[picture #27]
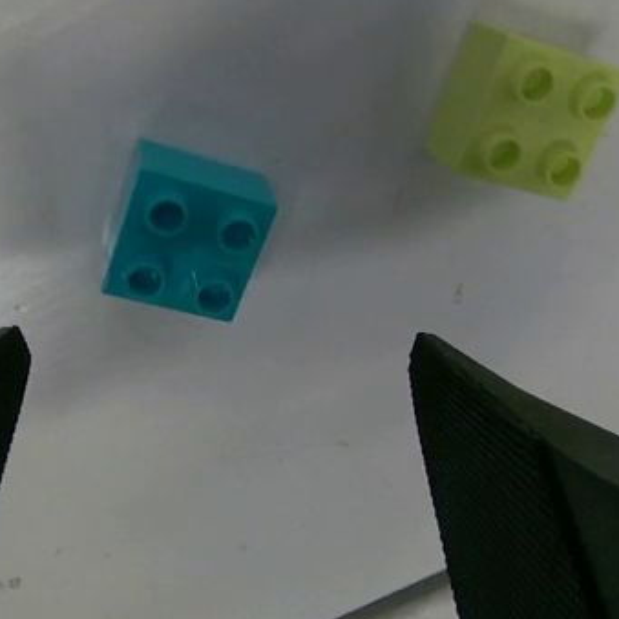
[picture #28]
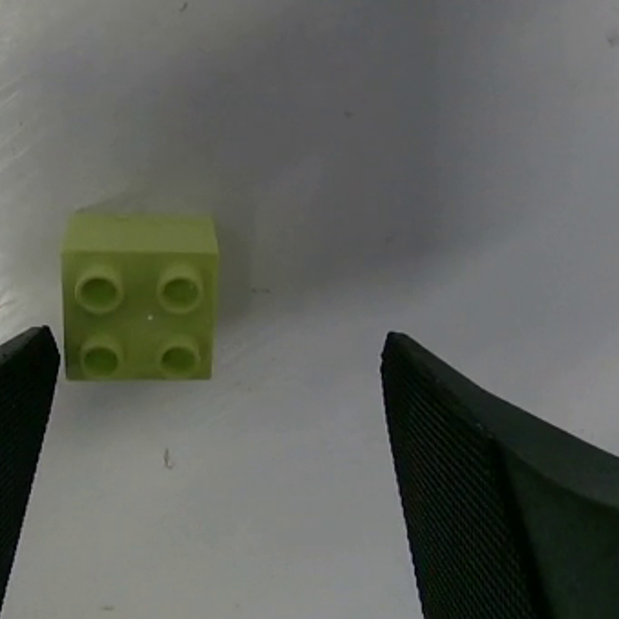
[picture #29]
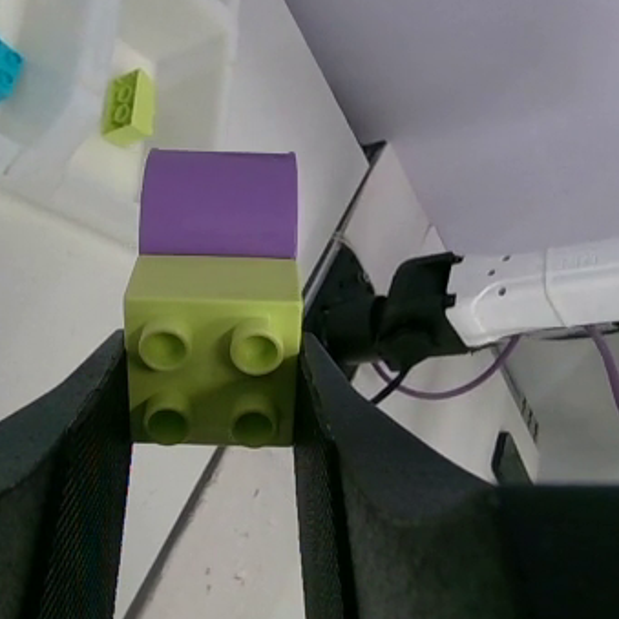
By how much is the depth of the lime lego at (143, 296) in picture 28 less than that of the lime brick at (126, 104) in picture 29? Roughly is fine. 373 millimetres
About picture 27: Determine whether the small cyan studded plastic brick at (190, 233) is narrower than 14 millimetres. no
